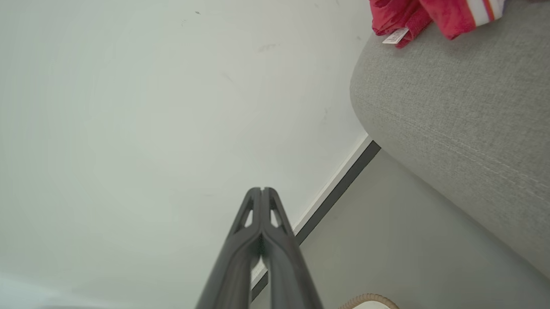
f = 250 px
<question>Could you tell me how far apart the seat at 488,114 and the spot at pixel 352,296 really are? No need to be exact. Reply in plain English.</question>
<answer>~560 mm</answer>
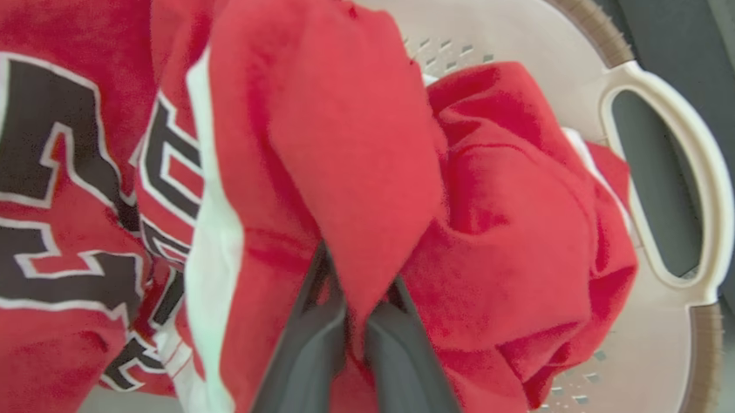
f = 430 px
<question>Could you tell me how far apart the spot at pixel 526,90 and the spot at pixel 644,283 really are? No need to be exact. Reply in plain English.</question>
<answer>~114 mm</answer>
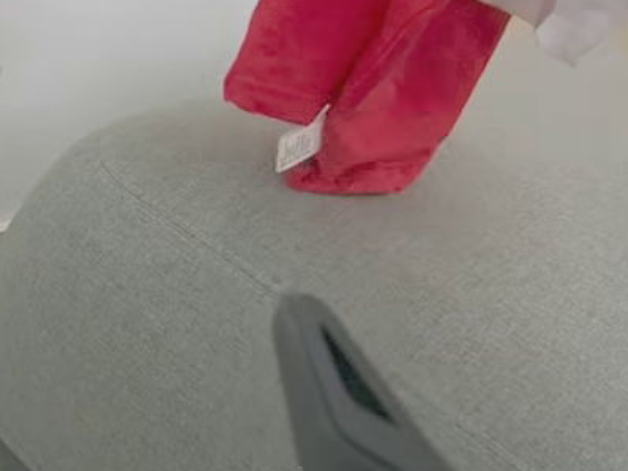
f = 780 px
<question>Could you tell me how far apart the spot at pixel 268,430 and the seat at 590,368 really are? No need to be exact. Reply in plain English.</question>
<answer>~163 mm</answer>
